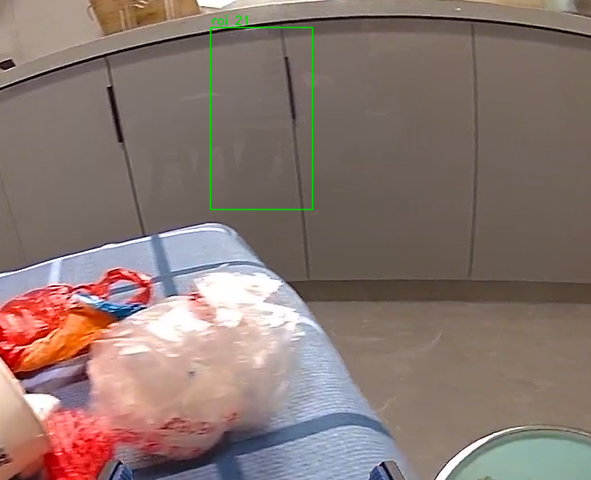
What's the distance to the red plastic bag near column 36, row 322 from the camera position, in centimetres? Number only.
28.1
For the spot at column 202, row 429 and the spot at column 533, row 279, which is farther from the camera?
spot at column 533, row 279
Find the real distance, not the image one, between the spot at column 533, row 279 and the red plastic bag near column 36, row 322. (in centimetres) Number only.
121.7
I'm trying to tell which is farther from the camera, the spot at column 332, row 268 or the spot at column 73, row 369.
spot at column 332, row 268
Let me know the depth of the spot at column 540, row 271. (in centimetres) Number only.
117.7
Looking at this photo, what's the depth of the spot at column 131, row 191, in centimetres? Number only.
120.7
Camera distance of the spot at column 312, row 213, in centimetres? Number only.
119.0
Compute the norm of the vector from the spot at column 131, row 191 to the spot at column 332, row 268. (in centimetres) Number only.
55.7
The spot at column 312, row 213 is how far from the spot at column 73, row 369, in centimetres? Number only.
93.6
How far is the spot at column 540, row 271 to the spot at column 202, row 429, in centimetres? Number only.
120.3
